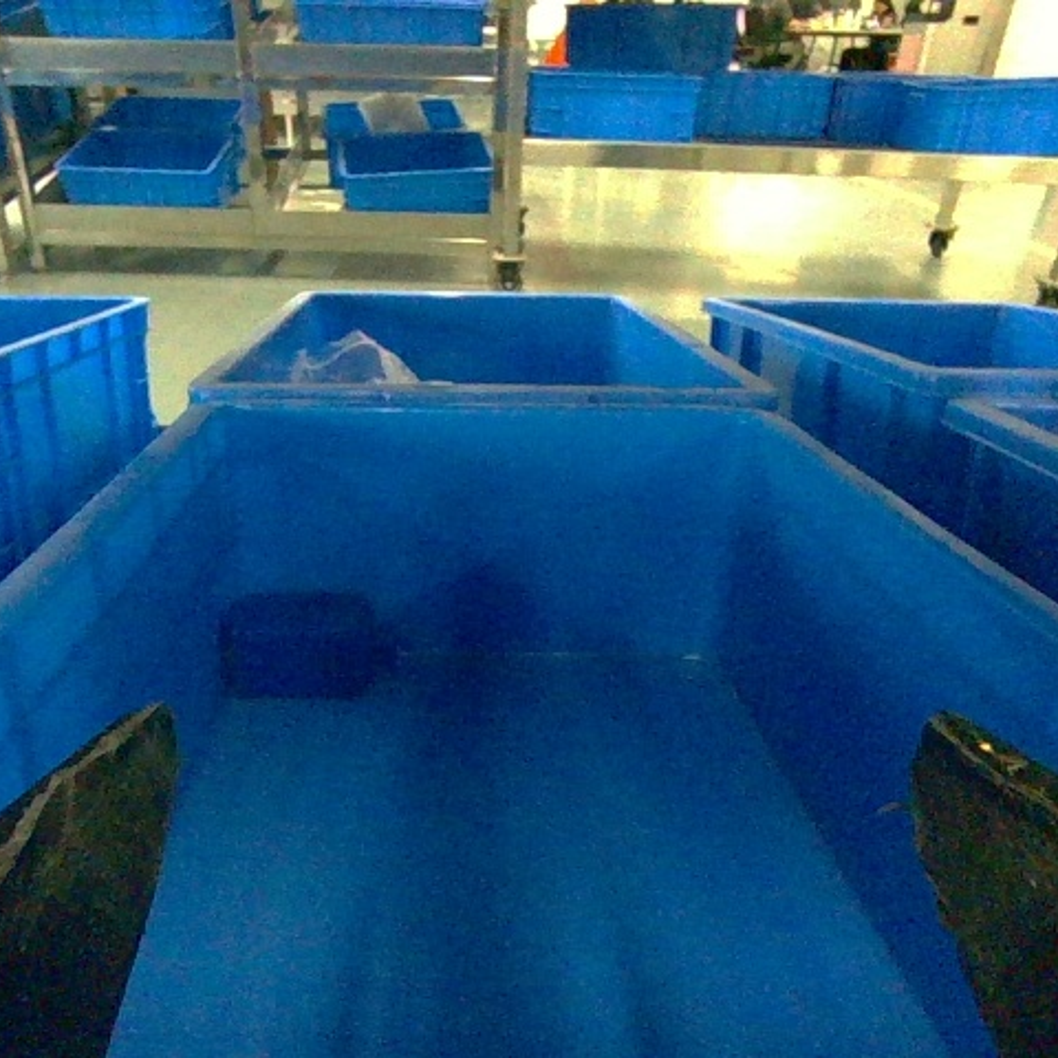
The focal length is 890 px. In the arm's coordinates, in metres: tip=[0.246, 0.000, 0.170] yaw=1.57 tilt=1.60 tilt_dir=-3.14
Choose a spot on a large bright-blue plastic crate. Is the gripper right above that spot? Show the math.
Large bright-blue plastic crate: at (5, 684)
Spot straight below the gripper: below the picture
Gap right in the picture ≈ -0.134 m
Gap up in the picture ≈ 0.119 m
Picture right, in the arm's axes = (cos(yaw), sin(yaw)) = (cos(1.57), sin(1.57)) = (0.001, 1.000)
Picture up, in the arm's axes = (-sin(yaw), cos(yaw)) = (-1.000, 0.001)
Move = gap right * picture right + gap up * picture up = -0.134 * (0.001, 1.000) + 0.119 * (-1.000, 0.001) = (-0.119, -0.134) m
Target = tip + move = (0.246, 0.000) + (-0.119, -0.134) = (0.127, -0.134) m
Distance to move = sqrt((-0.119)^2 + (-0.134)^2) = 0.179 m
Lined up (within 0.02 m)? 0.179 >= 0.02, so no
